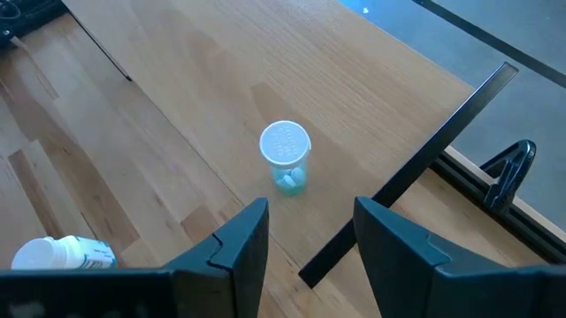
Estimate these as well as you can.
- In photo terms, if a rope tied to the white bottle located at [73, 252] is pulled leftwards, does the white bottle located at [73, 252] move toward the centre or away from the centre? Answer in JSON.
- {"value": "away from the centre"}
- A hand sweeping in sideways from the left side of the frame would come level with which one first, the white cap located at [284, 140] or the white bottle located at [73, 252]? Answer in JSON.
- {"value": "the white bottle"}
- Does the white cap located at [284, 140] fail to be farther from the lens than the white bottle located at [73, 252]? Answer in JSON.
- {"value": "yes"}
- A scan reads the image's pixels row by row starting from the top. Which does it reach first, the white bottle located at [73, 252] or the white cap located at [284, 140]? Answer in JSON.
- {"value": "the white cap"}
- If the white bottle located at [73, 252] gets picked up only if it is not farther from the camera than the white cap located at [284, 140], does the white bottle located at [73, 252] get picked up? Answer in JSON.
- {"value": "no"}
